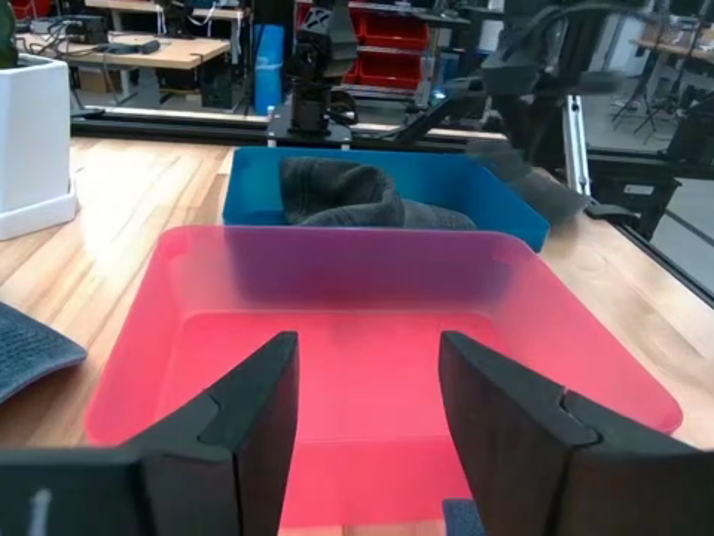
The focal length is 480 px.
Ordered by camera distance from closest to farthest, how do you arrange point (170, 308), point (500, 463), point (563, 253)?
point (500, 463) < point (170, 308) < point (563, 253)

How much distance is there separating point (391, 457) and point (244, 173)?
1.112ft

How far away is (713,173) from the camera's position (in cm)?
79.5

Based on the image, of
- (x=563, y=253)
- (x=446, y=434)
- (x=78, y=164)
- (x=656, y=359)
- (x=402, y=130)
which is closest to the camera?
(x=446, y=434)

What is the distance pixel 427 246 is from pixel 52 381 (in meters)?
0.27

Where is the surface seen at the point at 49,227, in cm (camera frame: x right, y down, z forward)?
(-29.9, -4.0, 44.9)

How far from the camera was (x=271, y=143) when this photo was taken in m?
0.71

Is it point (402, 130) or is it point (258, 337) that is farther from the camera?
point (402, 130)

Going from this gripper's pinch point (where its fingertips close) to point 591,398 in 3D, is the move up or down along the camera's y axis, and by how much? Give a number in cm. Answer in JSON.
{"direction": "down", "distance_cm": 5.2}

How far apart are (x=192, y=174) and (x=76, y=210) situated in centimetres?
15.6

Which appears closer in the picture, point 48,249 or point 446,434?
point 446,434

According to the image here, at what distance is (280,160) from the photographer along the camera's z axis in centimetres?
48.8

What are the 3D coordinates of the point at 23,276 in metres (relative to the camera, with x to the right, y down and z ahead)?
(-0.274, 0.007, 0.376)

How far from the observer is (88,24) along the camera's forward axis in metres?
2.12

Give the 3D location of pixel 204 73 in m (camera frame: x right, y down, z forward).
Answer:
(-0.843, -1.070, 2.608)

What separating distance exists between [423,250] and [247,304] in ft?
0.45

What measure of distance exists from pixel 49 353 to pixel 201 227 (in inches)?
4.79

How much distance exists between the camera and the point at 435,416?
29.4 cm

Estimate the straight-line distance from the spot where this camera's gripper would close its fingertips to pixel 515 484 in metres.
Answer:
0.04

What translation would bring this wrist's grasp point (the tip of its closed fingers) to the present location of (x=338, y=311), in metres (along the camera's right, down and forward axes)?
(-0.018, 0.014, 0.263)

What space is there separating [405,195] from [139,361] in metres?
0.36

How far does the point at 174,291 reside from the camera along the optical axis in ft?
1.08

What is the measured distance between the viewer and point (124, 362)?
21.8cm

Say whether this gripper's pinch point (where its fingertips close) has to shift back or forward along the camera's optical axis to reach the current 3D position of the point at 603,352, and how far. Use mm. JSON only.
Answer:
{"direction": "forward", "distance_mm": 157}

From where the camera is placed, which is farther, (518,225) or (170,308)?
(518,225)

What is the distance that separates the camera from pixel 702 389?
1.142 ft

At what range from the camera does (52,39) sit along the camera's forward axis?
2.08 meters
